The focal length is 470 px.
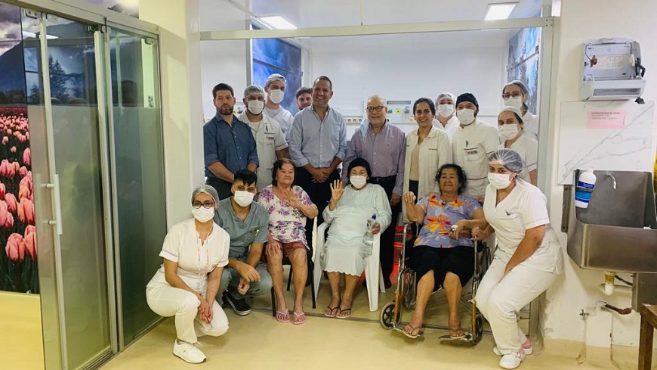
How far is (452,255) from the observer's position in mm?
3217

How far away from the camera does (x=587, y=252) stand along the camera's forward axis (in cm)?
251

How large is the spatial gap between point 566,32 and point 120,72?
2.68 metres

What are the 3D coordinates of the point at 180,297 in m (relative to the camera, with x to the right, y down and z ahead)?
(-0.89, 0.68, 2.81)

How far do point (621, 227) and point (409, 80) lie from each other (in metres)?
5.32

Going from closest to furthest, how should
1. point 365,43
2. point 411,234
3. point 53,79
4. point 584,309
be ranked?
point 53,79 → point 584,309 → point 411,234 → point 365,43

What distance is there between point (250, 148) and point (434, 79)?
14.5 feet

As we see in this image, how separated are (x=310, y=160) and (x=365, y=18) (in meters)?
2.76

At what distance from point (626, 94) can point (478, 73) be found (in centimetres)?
483

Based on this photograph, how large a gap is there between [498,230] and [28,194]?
3311mm

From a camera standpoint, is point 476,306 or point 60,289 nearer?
point 60,289

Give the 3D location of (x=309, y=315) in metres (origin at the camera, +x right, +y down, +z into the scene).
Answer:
(-0.15, 0.99, 3.54)

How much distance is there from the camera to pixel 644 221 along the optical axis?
2.76 meters

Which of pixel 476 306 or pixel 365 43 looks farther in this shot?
pixel 365 43

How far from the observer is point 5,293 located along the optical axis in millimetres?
3568

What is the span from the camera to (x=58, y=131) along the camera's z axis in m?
2.40

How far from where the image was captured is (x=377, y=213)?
3707 millimetres

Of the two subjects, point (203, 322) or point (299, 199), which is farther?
point (299, 199)

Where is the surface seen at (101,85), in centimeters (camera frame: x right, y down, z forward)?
(-129, -56, 266)

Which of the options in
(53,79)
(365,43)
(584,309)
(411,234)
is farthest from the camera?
(365,43)

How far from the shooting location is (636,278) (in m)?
2.48

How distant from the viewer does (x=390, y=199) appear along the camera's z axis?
3980mm

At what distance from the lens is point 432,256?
10.6 feet
